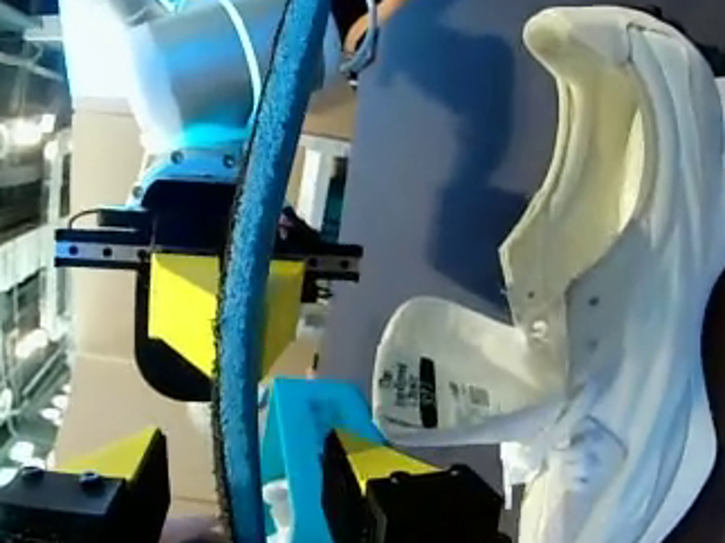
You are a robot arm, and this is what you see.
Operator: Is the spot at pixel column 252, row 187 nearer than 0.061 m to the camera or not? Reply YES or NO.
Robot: NO
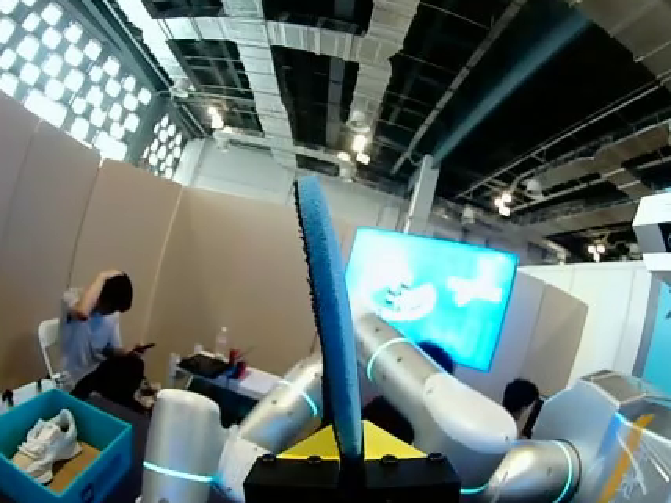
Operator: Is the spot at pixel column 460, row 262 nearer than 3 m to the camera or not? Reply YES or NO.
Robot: YES
